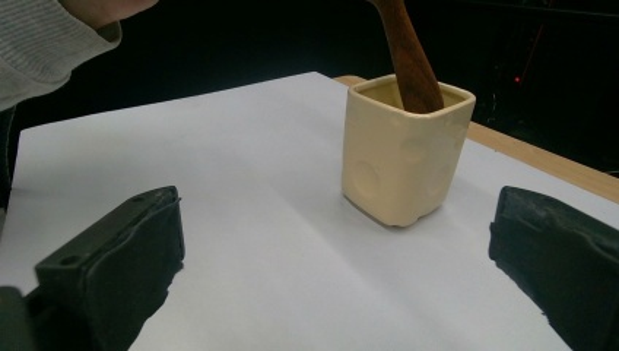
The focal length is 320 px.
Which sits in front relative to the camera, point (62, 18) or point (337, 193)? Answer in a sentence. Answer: It looks like point (62, 18) is nearer.
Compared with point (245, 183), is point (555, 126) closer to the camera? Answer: no
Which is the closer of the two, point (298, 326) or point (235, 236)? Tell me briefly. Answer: Closer: point (298, 326)
